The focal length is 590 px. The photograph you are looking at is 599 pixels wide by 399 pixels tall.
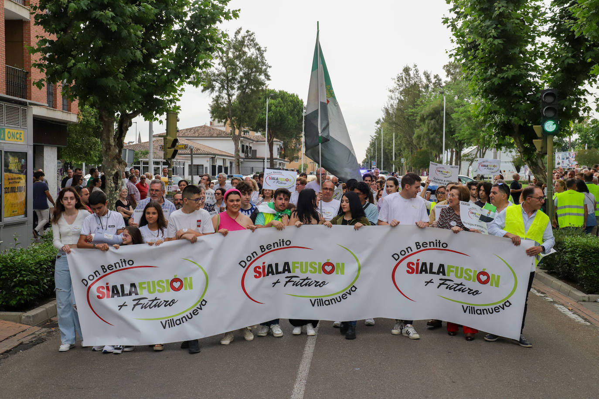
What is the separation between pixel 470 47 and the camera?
1734 cm

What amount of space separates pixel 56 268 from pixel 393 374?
375 centimetres

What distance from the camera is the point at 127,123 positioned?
16.1 meters

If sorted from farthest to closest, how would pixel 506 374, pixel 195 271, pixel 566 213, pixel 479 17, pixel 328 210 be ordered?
1. pixel 479 17
2. pixel 566 213
3. pixel 328 210
4. pixel 195 271
5. pixel 506 374

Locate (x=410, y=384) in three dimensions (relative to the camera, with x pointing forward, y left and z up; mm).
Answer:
(5172, -972, -1632)

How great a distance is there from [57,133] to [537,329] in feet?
75.5

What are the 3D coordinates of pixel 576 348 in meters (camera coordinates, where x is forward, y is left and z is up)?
(6.41, -3.02, -1.62)

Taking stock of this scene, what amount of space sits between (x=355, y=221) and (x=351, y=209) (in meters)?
0.16

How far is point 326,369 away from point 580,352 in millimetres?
2808

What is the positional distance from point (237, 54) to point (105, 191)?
146ft

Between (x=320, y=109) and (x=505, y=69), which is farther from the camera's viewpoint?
(x=505, y=69)

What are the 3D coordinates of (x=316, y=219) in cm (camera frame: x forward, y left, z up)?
(700, -21, -24)

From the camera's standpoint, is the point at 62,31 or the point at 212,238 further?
the point at 62,31

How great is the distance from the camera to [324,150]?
8.75 metres

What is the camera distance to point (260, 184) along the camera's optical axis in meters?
19.8

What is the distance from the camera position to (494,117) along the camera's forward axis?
1750cm

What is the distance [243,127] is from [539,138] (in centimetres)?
4764

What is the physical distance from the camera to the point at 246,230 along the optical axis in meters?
6.71

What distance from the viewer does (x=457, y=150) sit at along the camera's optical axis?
64.8 meters

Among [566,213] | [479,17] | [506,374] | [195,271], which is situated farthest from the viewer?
[479,17]

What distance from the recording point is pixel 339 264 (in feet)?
22.6

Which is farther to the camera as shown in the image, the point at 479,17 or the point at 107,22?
the point at 479,17

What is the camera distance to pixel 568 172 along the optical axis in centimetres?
1627
